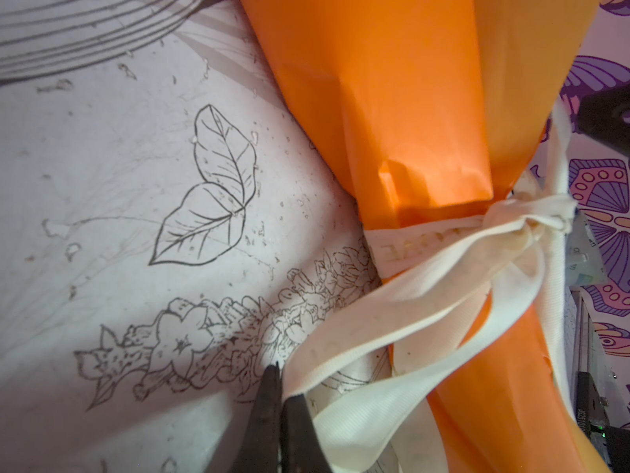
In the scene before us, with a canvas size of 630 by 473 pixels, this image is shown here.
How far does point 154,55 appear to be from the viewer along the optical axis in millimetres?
94

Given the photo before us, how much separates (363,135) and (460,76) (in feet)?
0.14

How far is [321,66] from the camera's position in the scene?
10.1cm

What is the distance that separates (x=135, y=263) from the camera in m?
0.07

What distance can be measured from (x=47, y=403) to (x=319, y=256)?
0.338 feet

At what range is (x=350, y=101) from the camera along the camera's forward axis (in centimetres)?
10.1

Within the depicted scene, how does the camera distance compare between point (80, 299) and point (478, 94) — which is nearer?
point (80, 299)

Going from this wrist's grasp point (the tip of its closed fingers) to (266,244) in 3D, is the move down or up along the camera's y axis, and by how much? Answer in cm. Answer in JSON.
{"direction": "up", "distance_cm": 4.6}

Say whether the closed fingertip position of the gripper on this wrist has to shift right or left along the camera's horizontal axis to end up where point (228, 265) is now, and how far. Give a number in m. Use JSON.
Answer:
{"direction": "left", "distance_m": 0.019}

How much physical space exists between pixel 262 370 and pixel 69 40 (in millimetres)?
124

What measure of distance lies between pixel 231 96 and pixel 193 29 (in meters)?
0.03

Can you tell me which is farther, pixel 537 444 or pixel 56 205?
pixel 537 444

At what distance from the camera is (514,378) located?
0.11 meters

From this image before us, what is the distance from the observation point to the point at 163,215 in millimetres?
84

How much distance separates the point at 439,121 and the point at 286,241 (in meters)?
0.07

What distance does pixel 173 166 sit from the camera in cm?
9.0

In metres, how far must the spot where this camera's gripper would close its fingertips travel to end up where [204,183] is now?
0.07

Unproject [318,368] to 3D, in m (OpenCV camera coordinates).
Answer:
(0.000, 0.038, 0.083)

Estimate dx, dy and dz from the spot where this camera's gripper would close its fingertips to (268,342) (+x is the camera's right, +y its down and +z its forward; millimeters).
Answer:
(-5, -11, 7)

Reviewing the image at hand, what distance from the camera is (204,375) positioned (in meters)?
0.08

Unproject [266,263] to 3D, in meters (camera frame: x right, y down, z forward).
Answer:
(-0.021, 0.010, 0.108)

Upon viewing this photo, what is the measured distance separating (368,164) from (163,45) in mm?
93

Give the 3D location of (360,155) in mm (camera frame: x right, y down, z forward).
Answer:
(17, -31, 111)

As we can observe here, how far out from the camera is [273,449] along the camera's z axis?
0.06 meters
